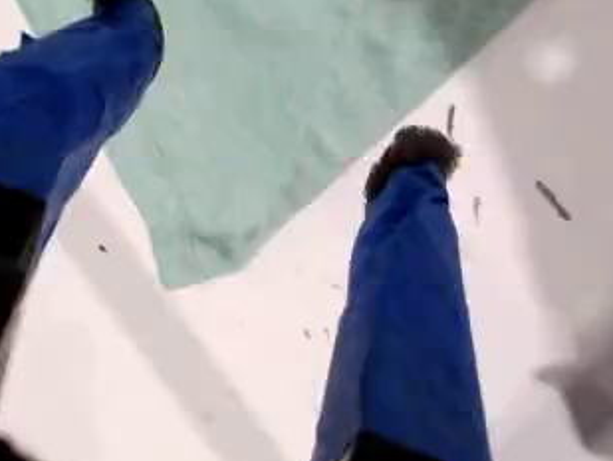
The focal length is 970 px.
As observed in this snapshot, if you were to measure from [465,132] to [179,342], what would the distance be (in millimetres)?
159

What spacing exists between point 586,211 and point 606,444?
0.08 m

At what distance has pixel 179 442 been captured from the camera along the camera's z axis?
41.4 cm

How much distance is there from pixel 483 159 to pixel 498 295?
0.155 feet

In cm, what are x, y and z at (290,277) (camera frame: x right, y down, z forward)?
(-0.6, 1.7, 34.8)

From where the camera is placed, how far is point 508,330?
12.37 inches

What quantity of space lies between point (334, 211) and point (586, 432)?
111 millimetres

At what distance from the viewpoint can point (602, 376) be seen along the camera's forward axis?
0.30 meters

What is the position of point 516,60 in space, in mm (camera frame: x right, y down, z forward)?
(59, -48, 271)

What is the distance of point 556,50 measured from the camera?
0.866ft

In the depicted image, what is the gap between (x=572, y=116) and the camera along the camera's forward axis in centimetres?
27.1

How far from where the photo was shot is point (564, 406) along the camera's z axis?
0.32 metres

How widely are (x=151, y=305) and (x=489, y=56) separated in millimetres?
180

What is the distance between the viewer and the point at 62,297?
16.24 inches

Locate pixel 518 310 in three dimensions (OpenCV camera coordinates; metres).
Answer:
(0.068, 0.026, 0.309)

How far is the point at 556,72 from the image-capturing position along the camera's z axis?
267 millimetres

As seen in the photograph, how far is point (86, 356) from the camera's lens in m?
0.42

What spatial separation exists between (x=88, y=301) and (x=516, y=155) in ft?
0.66
